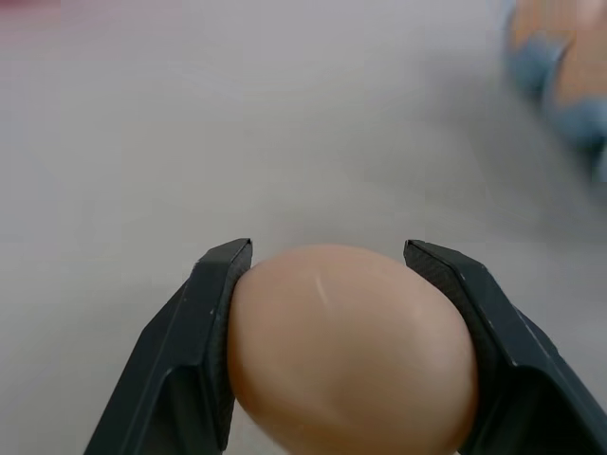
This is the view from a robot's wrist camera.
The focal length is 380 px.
<question>Kindly provide the distance between the point at (245, 240) and the point at (432, 369).
A: 2.1 inches B: 1.2 inches</question>
<answer>A</answer>
<question>Report the depth difference of the point at (245, 240) with respect to the point at (472, 282).
A: 0.4 inches B: 0.8 inches C: 0.2 inches</question>
<answer>B</answer>
<question>At what distance from the camera does the point at (266, 371) appear?
A: 10.8 inches B: 2.4 inches C: 4.0 inches D: 6.6 inches</question>
<answer>B</answer>
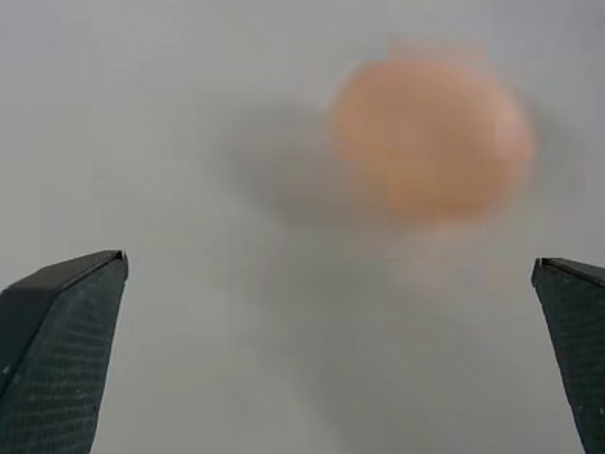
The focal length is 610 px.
<question>Kindly provide the distance between the point at (483, 138) and the point at (584, 287).
A: 1.8 inches B: 2.5 inches</question>
<answer>B</answer>
<question>At what distance from the camera does the point at (483, 138) appear?
A: 5.7 inches B: 3.3 inches</question>
<answer>A</answer>
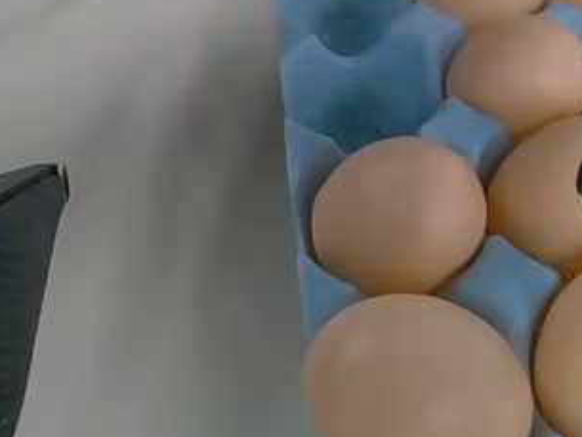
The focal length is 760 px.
<question>Kindly provide the distance between the point at (172, 388) and the point at (62, 132).
A: 2.6 inches B: 3.7 inches</question>
<answer>B</answer>
<question>At what distance from the camera does the point at (481, 0) appear?
A: 9.1 inches B: 2.2 inches C: 5.7 inches D: 3.5 inches</question>
<answer>A</answer>
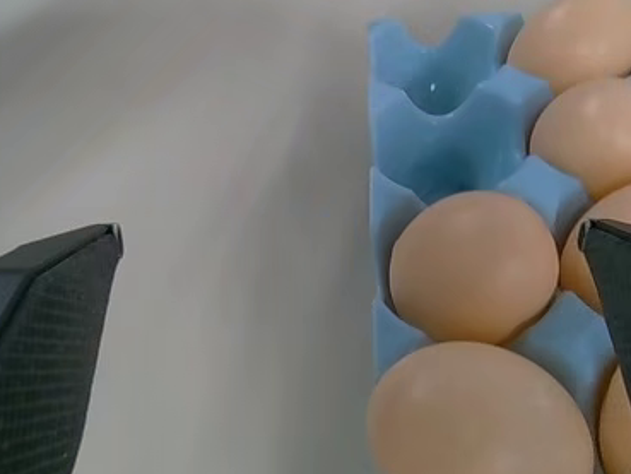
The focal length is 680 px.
<question>Kindly provide the distance between the point at (577, 329) and the point at (592, 444).
A: 0.5 inches B: 1.0 inches</question>
<answer>B</answer>
<question>At what distance from the camera does the point at (592, 444) appear?
A: 5.4 inches B: 8.2 inches</question>
<answer>A</answer>
